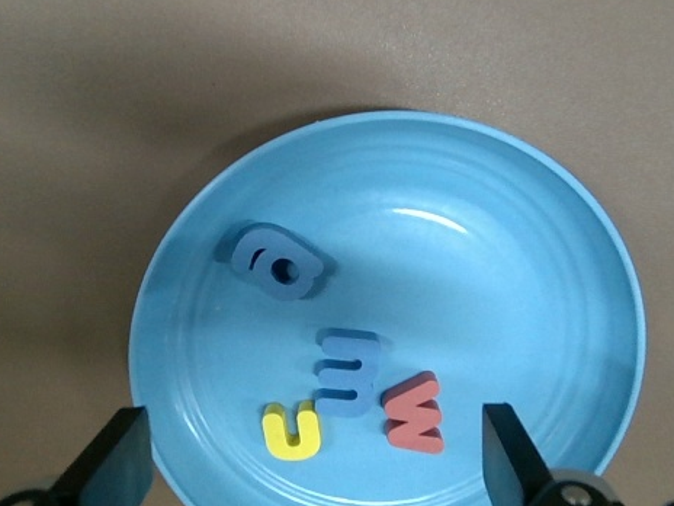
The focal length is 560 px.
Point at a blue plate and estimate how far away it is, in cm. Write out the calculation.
Position in the image: (469, 252)
Edges: (132, 332), (644, 332)
Apparent size = 644 - 132 = 512 px
True size ≈ 19.1 cm
Depth = focal length · true size / apparent size = 560 · 19.1 / 512 = 20.9 cm
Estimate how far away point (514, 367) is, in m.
0.234
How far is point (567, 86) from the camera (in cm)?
21.7
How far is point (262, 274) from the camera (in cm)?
21.5
